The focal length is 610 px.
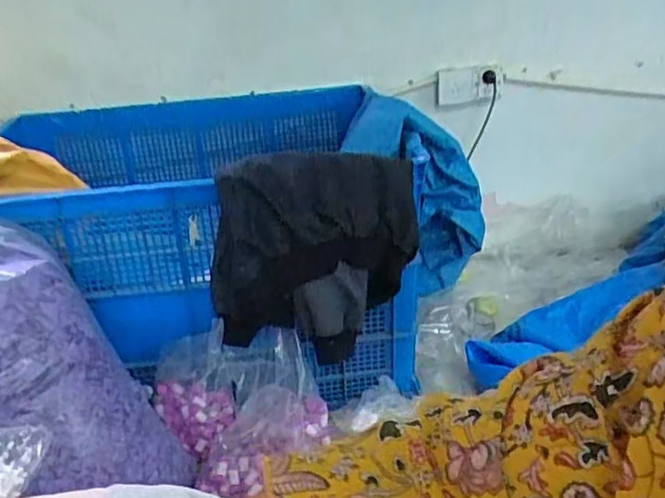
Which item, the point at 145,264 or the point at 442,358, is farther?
the point at 442,358

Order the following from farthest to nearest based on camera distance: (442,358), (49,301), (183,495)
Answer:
1. (442,358)
2. (49,301)
3. (183,495)

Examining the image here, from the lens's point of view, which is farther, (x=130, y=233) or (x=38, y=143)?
(x=38, y=143)

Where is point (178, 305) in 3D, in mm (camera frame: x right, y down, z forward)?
(-283, 104, 1117)

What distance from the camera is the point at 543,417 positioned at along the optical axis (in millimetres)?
273

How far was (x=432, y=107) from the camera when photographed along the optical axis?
175.6 centimetres

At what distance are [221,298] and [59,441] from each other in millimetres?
347

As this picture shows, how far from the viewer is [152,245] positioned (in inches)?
42.07

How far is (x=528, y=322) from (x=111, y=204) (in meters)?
0.939

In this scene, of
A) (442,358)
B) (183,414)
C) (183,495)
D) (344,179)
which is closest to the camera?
(183,495)

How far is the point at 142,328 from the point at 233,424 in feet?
0.787

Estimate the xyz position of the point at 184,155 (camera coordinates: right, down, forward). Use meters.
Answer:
(-0.352, -0.224, 1.448)

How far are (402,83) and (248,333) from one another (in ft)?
2.597

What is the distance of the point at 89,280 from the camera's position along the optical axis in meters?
1.061

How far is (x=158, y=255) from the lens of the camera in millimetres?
1080

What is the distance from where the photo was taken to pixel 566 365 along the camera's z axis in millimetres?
284

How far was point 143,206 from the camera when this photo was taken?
3.378ft

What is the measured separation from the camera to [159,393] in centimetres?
117.2

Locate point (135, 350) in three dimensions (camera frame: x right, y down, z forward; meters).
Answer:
(-0.366, 0.189, 1.124)

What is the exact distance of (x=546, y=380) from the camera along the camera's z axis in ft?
0.946

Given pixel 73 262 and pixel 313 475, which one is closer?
pixel 313 475

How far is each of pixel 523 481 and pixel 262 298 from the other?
84.6cm

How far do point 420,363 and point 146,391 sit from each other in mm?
577
